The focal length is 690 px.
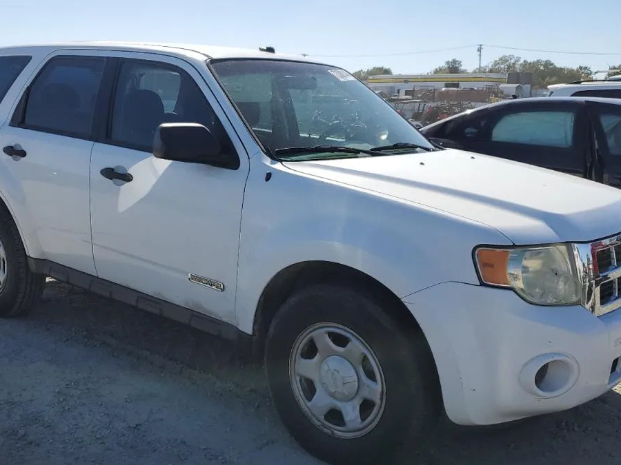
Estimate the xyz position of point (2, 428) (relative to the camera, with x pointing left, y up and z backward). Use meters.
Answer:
(1.58, -1.01, -3.47)

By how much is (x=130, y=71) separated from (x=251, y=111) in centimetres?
95

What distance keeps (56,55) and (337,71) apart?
1926 millimetres

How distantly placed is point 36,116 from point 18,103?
0.82 ft

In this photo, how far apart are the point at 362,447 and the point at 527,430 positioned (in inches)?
43.4

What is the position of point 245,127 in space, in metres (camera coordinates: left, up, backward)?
(0.33, 0.54, -3.55)

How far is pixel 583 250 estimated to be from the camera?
9.50 feet

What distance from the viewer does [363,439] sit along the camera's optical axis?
3.06m

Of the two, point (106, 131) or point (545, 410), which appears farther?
point (106, 131)

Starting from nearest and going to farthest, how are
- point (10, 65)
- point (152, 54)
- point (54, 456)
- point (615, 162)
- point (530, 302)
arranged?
1. point (530, 302)
2. point (54, 456)
3. point (152, 54)
4. point (10, 65)
5. point (615, 162)

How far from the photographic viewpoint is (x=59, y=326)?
4.96 m

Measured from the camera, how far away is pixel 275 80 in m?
4.06

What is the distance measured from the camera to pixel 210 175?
3.53 metres

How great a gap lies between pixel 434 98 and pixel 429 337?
125ft

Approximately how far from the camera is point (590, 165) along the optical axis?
6800 mm

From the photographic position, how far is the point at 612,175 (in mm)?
6697

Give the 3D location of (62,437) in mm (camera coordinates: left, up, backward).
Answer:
(1246, -1030, -3424)

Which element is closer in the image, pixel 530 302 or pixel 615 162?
pixel 530 302

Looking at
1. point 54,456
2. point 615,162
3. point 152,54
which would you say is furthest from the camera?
point 615,162

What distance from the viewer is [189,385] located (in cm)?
405

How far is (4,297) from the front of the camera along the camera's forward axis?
16.0ft

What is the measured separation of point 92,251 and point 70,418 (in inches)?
41.6
